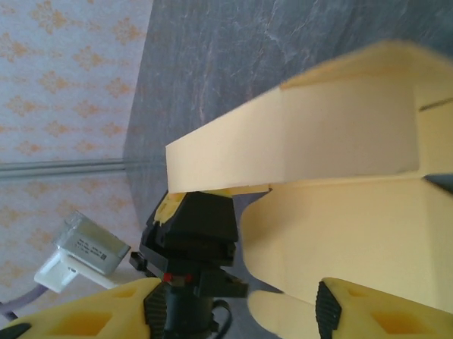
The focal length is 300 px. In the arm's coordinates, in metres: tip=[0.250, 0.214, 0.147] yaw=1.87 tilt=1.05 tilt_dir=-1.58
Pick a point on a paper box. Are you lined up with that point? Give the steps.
Paper box: at (350, 227)
Spot straight below the gripper: (447, 221)
Offset right in the image ≈ -0.060 m
Offset up in the image ≈ -0.022 m
Image right, in the arm's axes = (cos(yaw), sin(yaw)) = (cos(1.87), sin(1.87)) = (-0.295, 0.956)
Image up, in the arm's axes = (-sin(yaw), cos(yaw)) = (-0.956, -0.295)
Move = offset right × image right + offset up × image up = -0.060 × (-0.295, 0.956) + (-0.022) × (-0.956, -0.295) = (0.039, -0.051) m
Target = tip + move = (0.250, 0.214) + (0.039, -0.051) = (0.289, 0.163) m
Distance to move = √(0.039² + (-0.051)²) = 0.064 m
Lined up (within 0.02 m)? 0.064 ≥ 0.02, so no
